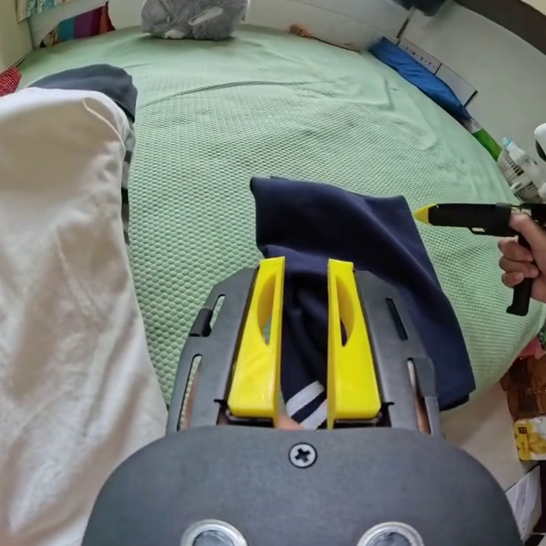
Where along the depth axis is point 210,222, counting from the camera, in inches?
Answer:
It's about 12.8 inches away.
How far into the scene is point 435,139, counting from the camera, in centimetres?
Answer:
Around 62.0 centimetres.
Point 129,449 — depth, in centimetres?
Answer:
That's 14.1 centimetres.
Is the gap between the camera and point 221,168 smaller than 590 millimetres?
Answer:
Yes
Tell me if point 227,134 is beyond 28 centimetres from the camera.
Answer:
Yes
